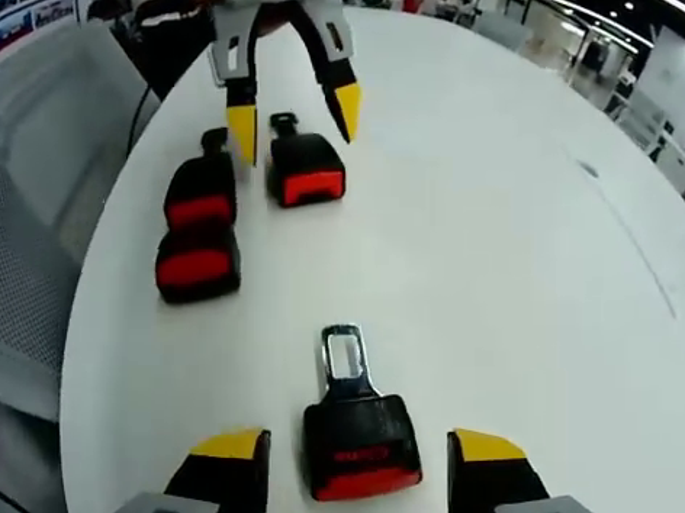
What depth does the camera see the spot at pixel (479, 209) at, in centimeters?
Looks like 25.2 cm.
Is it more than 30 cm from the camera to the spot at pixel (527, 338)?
no
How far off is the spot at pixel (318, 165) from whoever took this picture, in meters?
Approximately 0.216 m.
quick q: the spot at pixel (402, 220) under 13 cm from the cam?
no
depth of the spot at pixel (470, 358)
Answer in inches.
It's roughly 6.6 in from the lens.
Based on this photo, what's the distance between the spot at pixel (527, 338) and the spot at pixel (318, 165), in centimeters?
Estimated: 19.1 cm.
